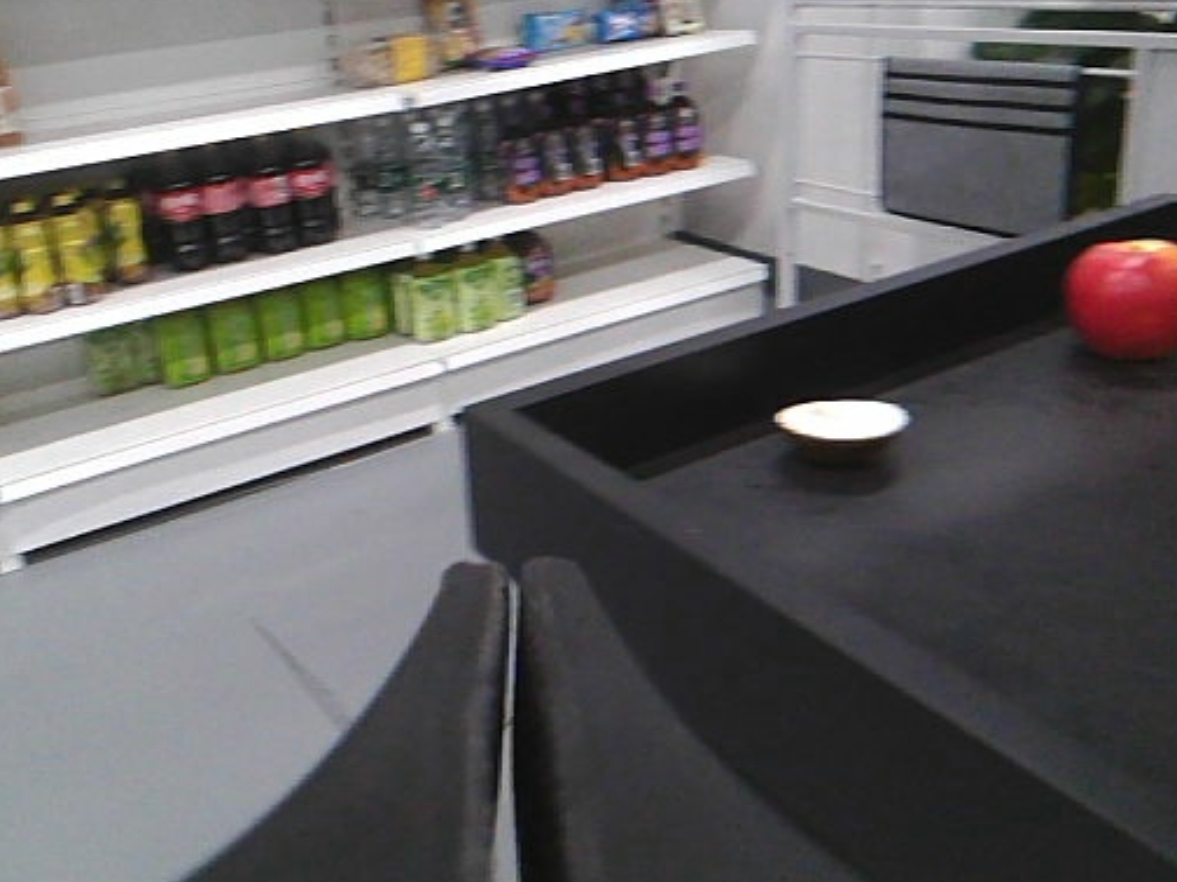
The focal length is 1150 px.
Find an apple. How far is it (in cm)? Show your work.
Pixel: (1140, 295)
Edges: (1139, 239), (1139, 358)
Size in pixels = 358 - 239 = 119 px
Physical size ≈ 8.9 cm
Depth = focal length × physical size / size in pixels = 1150 × 8.9 / 119 = 86.0 cm
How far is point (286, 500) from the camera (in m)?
2.31
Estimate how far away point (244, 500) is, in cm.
234.4
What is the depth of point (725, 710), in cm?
56.0
